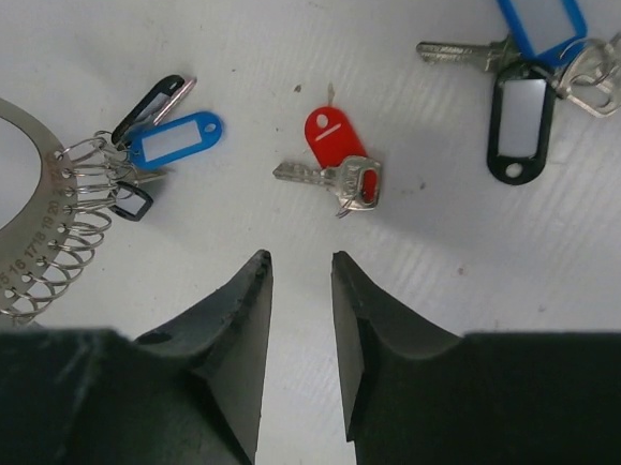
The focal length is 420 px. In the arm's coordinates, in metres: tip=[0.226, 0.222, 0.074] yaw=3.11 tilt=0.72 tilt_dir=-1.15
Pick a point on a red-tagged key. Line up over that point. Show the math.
Red-tagged key: at (331, 137)
Where the gripper would land: (347, 219)
Gap right in the picture ≈ -0.007 m
Gap up in the picture ≈ 0.040 m
Picture right, in the arm's axes = (cos(yaw), sin(yaw)) = (cos(3.11), sin(3.11)) = (-1.000, 0.032)
Picture up, in the arm's axes = (-sin(yaw), cos(yaw)) = (-0.032, -1.000)
Move = gap right × picture right + gap up × picture up = -0.007 × (-1.000, 0.032) + 0.040 × (-0.032, -1.000) = (0.006, -0.040) m
Target = tip + move = (0.226, 0.222) + (0.006, -0.040) = (0.232, 0.182) m
Distance to move = √(0.006² + (-0.040)²) = 0.040 m
Lined up to begin with (within 0.02 m)? 0.040 ≥ 0.02, so no
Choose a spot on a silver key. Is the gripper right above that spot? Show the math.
Silver key: at (493, 57)
Where the gripper would land: (347, 219)
Gap right in the picture ≈ 0.059 m
Gap up in the picture ≈ 0.073 m
Picture right, in the arm's axes = (cos(yaw), sin(yaw)) = (cos(3.11), sin(3.11)) = (-1.000, 0.032)
Picture up, in the arm's axes = (-sin(yaw), cos(yaw)) = (-0.032, -1.000)
Move = gap right × picture right + gap up × picture up = 0.059 × (-1.000, 0.032) + 0.073 × (-0.032, -1.000) = (-0.061, -0.071) m
Target = tip + move = (0.226, 0.222) + (-0.061, -0.071) = (0.165, 0.151) m
Distance to move = √((-0.061)² + (-0.071)²) = 0.094 m
Lined up (within 0.02 m)? 0.094 ≥ 0.02, so no
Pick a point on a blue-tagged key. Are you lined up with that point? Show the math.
Blue-tagged key: at (536, 1)
Where the gripper would land: (347, 219)
Gap right in the picture ≈ 0.071 m
Gap up in the picture ≈ 0.091 m
Picture right, in the arm's axes = (cos(yaw), sin(yaw)) = (cos(3.11), sin(3.11)) = (-1.000, 0.032)
Picture up, in the arm's axes = (-sin(yaw), cos(yaw)) = (-0.032, -1.000)
Move = gap right × picture right + gap up × picture up = 0.071 × (-1.000, 0.032) + 0.091 × (-0.032, -1.000) = (-0.074, -0.089) m
Target = tip + move = (0.226, 0.222) + (-0.074, -0.089) = (0.152, 0.133) m
Distance to move = √((-0.074)² + (-0.089)²) = 0.116 m
Lined up (within 0.02 m)? 0.116 ≥ 0.02, so no
